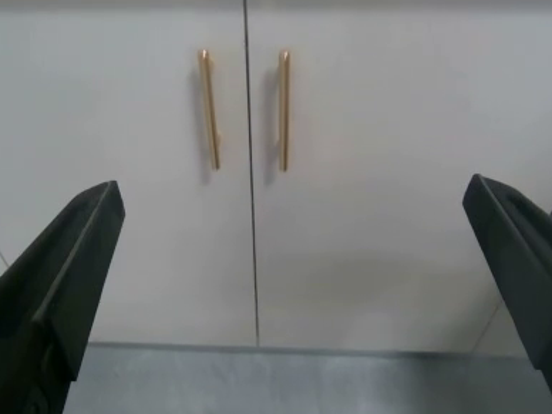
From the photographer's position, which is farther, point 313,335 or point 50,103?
point 313,335

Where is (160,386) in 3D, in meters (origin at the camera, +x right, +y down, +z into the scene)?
(-0.225, 0.345, 0.875)

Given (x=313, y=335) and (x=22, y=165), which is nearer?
(x=22, y=165)

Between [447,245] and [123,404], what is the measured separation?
2.116 ft

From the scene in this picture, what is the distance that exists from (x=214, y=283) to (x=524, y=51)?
51.5 centimetres

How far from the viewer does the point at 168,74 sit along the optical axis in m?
0.476

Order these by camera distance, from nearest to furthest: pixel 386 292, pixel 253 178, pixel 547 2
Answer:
pixel 547 2
pixel 253 178
pixel 386 292

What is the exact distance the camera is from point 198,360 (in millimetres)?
910

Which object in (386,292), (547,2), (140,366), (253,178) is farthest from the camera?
(140,366)

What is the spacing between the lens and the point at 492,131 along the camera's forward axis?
533 mm

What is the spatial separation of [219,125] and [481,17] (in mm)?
282

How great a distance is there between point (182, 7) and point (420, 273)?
0.508 m

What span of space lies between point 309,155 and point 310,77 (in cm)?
10.5

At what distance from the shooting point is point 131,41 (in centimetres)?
44.9

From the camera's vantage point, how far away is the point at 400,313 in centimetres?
78.7

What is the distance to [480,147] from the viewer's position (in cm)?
54.7

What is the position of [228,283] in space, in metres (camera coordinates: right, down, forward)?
(-0.077, 0.122, 0.732)

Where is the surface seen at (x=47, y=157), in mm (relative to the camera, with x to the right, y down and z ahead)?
(-281, -61, 557)

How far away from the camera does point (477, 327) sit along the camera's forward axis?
0.817m

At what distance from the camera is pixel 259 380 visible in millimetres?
887

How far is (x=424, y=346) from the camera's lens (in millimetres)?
860

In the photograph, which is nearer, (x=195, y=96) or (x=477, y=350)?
(x=195, y=96)

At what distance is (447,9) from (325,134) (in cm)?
17.6
